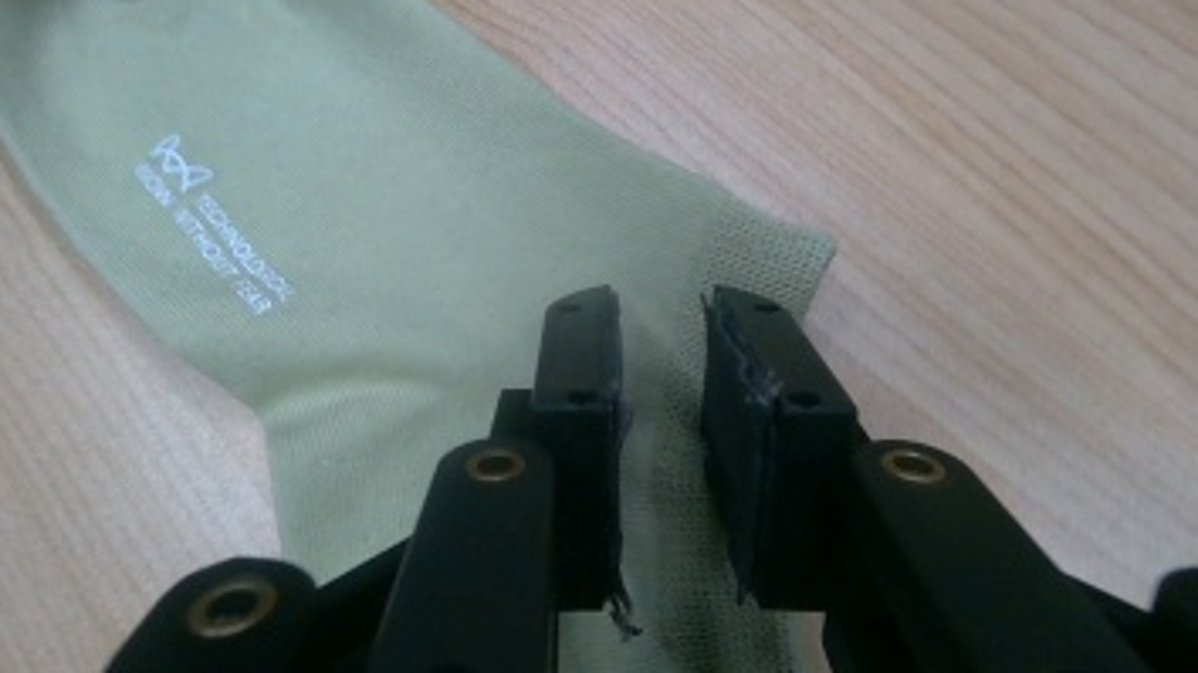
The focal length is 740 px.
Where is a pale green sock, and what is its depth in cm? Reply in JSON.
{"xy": [336, 197], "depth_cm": 11.2}
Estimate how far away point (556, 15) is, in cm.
14.5
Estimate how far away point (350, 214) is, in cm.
11.1
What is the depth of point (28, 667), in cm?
10.2
